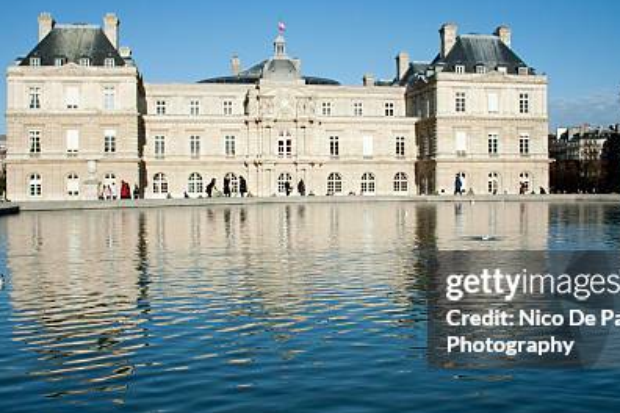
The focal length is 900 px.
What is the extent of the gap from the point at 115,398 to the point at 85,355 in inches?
72.9

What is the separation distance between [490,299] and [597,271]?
174 inches

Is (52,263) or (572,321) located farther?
(52,263)

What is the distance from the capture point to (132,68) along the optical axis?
2909 inches

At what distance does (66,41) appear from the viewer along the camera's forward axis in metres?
74.5

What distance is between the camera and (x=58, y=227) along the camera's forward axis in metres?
33.0

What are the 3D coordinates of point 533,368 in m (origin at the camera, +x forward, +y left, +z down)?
(8.63, -2.16, 1.57)

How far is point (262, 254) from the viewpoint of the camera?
20.4 meters

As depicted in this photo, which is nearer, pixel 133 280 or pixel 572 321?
pixel 572 321

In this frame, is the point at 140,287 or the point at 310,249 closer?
the point at 140,287

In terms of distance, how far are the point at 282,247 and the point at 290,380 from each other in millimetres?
13795

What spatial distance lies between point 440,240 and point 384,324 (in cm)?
1340

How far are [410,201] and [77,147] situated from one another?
92.9 ft

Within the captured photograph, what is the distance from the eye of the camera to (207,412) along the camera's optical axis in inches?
286

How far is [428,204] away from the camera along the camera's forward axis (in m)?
60.5

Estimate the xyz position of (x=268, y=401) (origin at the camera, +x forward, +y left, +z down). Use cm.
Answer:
(756, 35, 164)

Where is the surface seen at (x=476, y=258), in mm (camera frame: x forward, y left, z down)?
(18783, -3512, 1105)

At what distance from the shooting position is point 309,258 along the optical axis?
19.2m

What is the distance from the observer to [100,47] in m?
74.6

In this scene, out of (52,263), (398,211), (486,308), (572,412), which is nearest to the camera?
(572,412)

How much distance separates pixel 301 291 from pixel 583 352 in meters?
5.59

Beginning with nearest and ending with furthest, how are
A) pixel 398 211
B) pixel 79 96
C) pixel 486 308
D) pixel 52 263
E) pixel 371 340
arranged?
pixel 371 340 → pixel 486 308 → pixel 52 263 → pixel 398 211 → pixel 79 96

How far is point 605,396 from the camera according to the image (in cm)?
756
